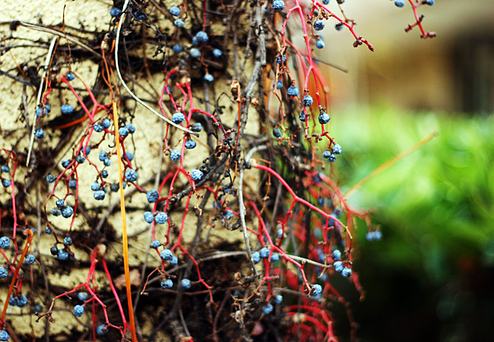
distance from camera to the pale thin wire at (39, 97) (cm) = 41.4
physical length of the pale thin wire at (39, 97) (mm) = 85
